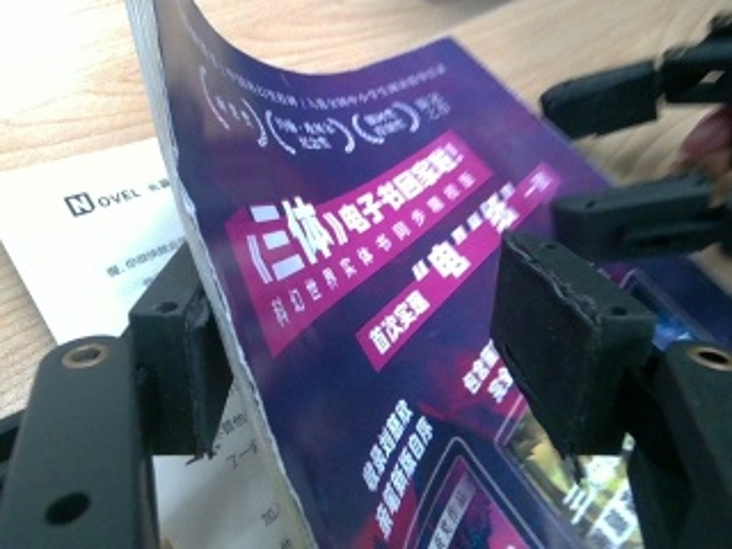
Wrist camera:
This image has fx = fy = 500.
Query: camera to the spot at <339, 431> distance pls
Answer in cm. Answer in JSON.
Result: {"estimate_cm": 11.4}
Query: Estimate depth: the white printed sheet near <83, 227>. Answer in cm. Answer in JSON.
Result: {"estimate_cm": 13.4}
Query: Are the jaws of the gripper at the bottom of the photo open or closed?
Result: The jaws are open.
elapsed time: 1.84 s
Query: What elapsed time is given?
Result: The elapsed time given is 1.84 s.
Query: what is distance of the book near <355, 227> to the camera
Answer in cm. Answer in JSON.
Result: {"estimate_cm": 14.7}
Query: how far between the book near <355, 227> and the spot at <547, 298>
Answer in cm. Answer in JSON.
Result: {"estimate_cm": 7.2}
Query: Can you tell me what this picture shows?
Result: Black gripper fingers are around a book or magazine with a curled purple page or cover printed in Chinese, lying on a light wooden surface, with more black fingers at the upper right.
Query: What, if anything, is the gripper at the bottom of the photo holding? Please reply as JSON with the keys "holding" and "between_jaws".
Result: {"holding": null, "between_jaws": "purple printed page or cover"}
